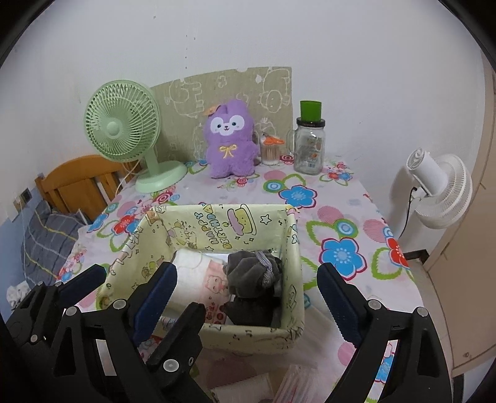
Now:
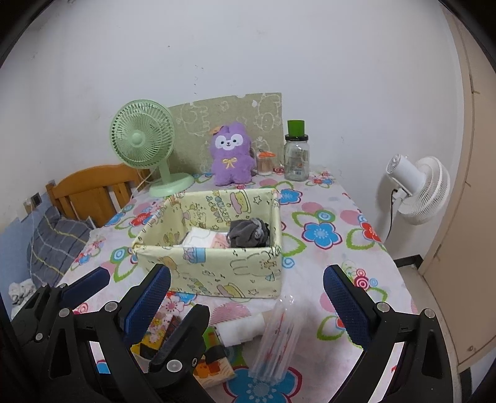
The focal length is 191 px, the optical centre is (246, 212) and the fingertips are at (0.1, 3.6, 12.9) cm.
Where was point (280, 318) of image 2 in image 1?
[293, 391]
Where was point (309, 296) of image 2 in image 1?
[327, 350]
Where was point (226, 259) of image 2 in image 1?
[224, 340]
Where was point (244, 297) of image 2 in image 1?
[246, 352]
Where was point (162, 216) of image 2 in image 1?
[137, 244]
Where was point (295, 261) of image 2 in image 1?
[311, 300]
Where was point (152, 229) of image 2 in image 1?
[124, 268]
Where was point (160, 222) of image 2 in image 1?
[135, 253]
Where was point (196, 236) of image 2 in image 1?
[184, 266]
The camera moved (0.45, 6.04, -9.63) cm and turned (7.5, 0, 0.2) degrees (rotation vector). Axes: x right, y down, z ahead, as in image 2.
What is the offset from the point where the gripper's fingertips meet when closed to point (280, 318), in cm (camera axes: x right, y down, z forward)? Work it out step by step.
In image 1: (293, 391)
Lens distortion: too large to triangulate
Depth by eye ≈ 18.7 cm
Right of the camera ≈ 3.8 cm
Down from the camera ≈ 11.7 cm
Offset = (right, down, depth) − fingertips = (3.8, 11.7, 18.7) − (0.1, 3.6, 12.9) = (3.7, 8.1, 5.8) cm
Would the fingertips close on that exact spot? no
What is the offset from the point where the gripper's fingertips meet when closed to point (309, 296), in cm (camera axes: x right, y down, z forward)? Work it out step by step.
In image 1: (327, 350)
Lens distortion: too large to triangulate
Depth by eye ≈ 24.1 cm
Right of the camera ≈ 8.9 cm
Down from the camera ≈ 11.8 cm
Offset = (right, down, depth) − fingertips = (8.9, 11.8, 24.1) − (0.1, 3.6, 12.9) = (8.8, 8.2, 11.2) cm
Would the fingertips close on that exact spot? no
